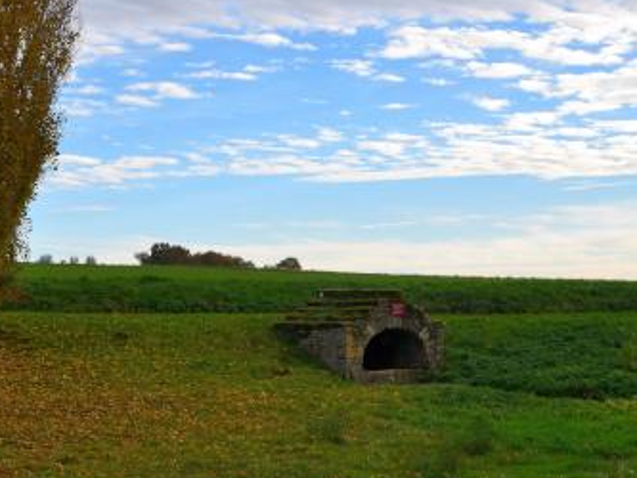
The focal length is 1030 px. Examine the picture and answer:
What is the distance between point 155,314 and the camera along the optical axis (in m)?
32.7

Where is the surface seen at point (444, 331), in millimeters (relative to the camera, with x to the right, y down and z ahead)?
(3655, 2691, 29610)

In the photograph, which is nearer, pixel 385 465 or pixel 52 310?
pixel 385 465

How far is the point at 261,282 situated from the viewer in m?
40.1

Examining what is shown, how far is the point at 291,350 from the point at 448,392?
17.9ft

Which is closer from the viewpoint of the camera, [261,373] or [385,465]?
[385,465]

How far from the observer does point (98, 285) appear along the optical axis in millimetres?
37031

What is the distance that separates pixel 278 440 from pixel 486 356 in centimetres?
1198

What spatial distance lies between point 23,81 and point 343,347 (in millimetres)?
10184

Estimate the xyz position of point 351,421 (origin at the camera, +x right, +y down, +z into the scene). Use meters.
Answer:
(0.64, 3.59, 20.05)

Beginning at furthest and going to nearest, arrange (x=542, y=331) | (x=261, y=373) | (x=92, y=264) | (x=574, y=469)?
(x=92, y=264), (x=542, y=331), (x=261, y=373), (x=574, y=469)

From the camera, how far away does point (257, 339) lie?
2833 cm

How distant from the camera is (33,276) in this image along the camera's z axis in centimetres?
4140

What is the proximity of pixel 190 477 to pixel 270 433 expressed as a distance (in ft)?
12.0

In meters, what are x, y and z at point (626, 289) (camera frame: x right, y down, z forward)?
(13.03, 2.15, 43.23)

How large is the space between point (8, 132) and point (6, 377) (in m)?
5.68

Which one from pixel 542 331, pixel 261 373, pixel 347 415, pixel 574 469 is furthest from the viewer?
pixel 542 331

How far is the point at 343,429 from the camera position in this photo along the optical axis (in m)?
19.1

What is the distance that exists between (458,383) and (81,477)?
520 inches

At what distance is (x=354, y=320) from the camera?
89.6 feet

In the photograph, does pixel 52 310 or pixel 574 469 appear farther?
pixel 52 310

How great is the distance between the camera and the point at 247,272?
47467mm

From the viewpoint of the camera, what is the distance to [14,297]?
2657cm
